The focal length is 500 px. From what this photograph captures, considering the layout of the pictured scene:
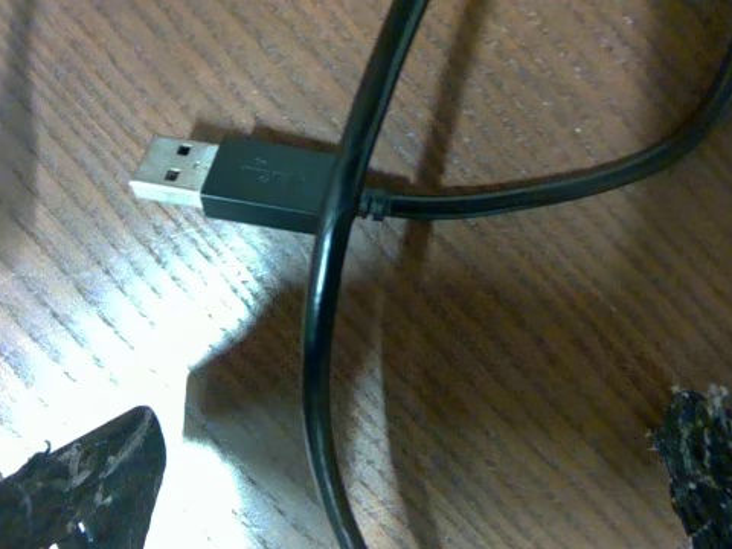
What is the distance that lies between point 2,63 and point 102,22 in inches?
0.89

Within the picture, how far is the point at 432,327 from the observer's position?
98 millimetres

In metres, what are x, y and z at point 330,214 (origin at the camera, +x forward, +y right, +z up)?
(0.083, -0.006, 0.010)

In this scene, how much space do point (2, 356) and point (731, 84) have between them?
0.510 ft

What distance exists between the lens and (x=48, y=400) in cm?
11.2

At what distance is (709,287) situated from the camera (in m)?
0.090

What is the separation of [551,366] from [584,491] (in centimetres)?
2.8

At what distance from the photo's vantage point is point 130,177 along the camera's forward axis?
102mm

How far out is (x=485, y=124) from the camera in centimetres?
9.1

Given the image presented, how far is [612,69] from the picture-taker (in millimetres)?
86

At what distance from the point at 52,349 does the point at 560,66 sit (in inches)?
4.65

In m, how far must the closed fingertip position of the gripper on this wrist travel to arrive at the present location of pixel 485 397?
0.021

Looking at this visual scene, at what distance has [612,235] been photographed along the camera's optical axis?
9.1cm

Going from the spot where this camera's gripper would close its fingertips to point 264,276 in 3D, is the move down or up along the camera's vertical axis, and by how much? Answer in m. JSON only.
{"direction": "up", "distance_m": 0.034}

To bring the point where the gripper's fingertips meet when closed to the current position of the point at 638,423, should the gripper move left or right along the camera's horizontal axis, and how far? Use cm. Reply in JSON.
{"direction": "right", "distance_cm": 4.8}

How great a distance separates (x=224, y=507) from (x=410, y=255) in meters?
0.069

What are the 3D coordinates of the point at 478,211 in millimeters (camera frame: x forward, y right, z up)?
(92, 21, 12)

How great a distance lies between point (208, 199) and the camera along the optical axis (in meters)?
0.092

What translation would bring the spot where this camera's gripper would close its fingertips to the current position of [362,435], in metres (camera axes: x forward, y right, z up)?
(0.009, -0.007, 0.001)

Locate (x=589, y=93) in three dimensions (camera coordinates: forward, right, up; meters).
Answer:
(0.088, 0.041, 0.033)

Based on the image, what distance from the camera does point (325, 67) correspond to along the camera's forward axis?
0.093 meters

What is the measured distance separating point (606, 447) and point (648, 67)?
0.241 ft
